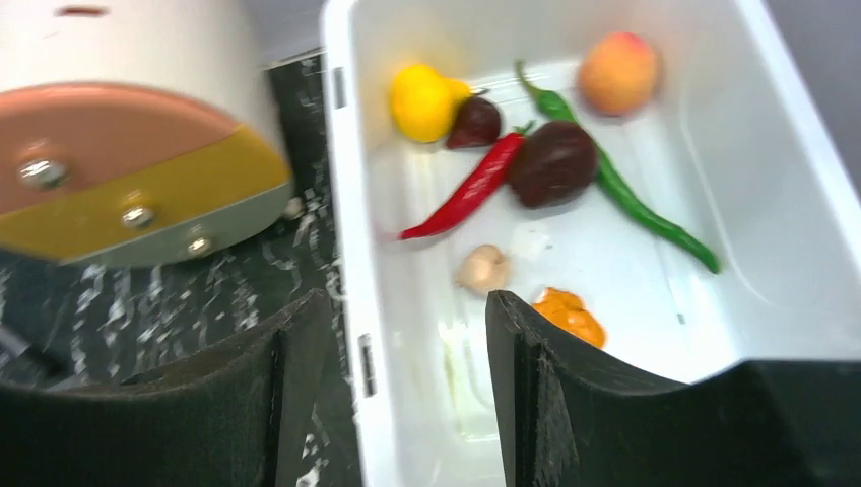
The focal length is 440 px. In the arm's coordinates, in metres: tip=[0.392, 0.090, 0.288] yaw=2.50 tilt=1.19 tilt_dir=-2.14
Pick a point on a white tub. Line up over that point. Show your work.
White tub: at (350, 202)
Going straight down, the gripper lands at: (466, 354)
Error right in the image: about -0.067 m
Error up in the image: about 0.095 m
Image right, in the arm's axes = (cos(yaw), sin(yaw)) = (cos(2.50), sin(2.50)) = (-0.801, 0.598)
Image up, in the arm's axes = (-sin(yaw), cos(yaw)) = (-0.598, -0.801)
Move = error right * image right + error up * image up = -0.067 * (-0.801, 0.598) + 0.095 * (-0.598, -0.801) = (-0.003, -0.116) m
New position = tip + move = (0.392, 0.090) + (-0.003, -0.116) = (0.389, -0.026) m
Distance to move = sqrt((-0.003)^2 + (-0.116)^2) = 0.116 m
Lined up before moving (within 0.02 m)? 0.116 >= 0.02, so no
